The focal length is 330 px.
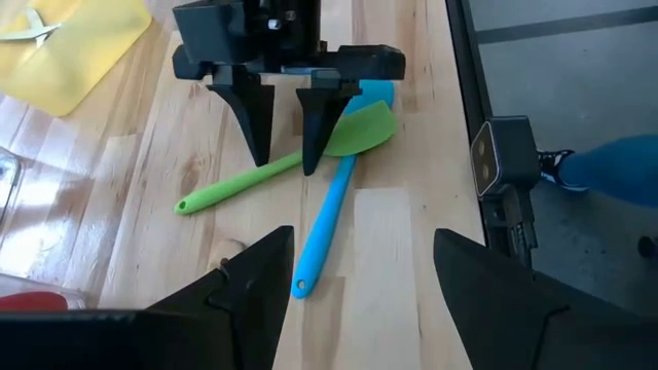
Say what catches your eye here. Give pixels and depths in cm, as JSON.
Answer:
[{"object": "blade", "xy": [365, 127], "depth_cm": 29.1}]

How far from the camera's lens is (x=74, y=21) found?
1.153ft

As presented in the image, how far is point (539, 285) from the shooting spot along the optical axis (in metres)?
0.07

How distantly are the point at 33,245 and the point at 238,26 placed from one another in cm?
30.2

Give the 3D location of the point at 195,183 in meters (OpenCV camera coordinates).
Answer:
(-0.129, -0.004, 0.316)

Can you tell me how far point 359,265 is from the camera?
0.850 feet

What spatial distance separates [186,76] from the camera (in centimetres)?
28.8

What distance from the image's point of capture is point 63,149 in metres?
0.37

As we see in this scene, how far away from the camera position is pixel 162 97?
373mm

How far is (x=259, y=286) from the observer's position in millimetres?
72

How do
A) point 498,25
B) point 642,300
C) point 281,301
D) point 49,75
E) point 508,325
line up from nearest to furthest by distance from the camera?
point 508,325 → point 281,301 → point 49,75 → point 642,300 → point 498,25

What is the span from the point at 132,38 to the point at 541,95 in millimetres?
1334

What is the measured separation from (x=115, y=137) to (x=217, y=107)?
0.391 feet

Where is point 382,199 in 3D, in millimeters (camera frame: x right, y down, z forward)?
(43, 10, 277)

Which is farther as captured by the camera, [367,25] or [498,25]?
[498,25]

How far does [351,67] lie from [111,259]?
26.8 centimetres

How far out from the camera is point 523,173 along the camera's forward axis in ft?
0.69

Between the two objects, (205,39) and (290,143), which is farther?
(290,143)
